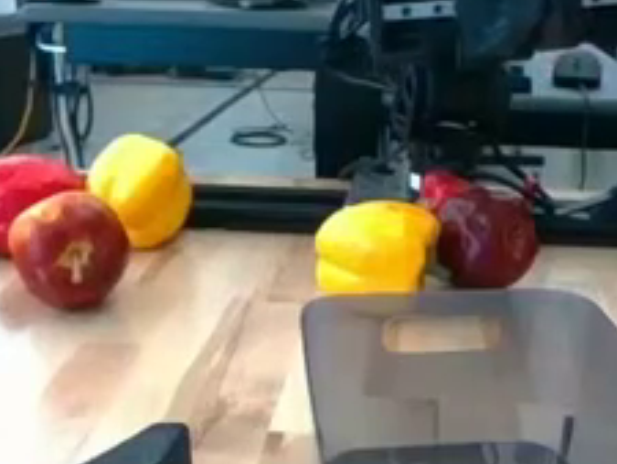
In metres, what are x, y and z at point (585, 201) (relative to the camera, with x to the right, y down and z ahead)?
(0.247, -0.027, 0.776)

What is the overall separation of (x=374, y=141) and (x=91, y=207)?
1.761ft

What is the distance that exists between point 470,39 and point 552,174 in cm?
56.4

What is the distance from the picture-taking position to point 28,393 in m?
0.498

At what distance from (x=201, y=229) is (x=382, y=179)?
0.594 feet

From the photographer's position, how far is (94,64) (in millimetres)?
1173

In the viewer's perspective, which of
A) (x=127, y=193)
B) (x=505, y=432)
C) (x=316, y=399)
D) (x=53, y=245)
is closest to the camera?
(x=316, y=399)

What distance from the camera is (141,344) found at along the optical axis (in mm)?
557

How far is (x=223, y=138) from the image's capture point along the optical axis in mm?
4642

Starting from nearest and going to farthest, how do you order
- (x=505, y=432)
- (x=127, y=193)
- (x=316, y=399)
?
(x=316, y=399), (x=505, y=432), (x=127, y=193)

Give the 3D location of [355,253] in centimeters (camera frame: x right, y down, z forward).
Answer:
(3.2, 1.5, 58.0)

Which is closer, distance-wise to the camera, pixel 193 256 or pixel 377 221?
pixel 377 221

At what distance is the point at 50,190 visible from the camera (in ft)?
2.157

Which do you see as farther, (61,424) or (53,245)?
(53,245)

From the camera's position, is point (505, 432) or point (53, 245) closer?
point (505, 432)

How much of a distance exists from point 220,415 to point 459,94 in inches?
13.85

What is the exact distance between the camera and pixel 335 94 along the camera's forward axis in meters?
1.094

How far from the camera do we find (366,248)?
22.70 inches

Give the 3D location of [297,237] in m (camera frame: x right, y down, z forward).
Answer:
(-0.007, 0.006, 0.757)

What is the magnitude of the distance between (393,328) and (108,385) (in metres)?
0.178

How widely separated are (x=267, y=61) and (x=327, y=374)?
30.17 inches

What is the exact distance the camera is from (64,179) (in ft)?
2.196

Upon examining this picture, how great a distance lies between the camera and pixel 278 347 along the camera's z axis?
1.822 ft
